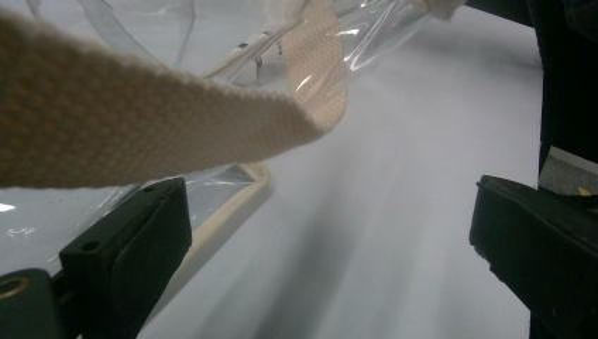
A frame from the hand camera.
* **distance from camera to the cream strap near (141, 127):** 41 millimetres
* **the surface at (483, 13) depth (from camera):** 497 millimetres
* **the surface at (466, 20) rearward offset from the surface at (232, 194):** 292 millimetres
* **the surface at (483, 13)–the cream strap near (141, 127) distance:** 612 millimetres
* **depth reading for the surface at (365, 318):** 137 millimetres
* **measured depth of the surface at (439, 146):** 234 millimetres
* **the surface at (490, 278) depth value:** 162 millimetres
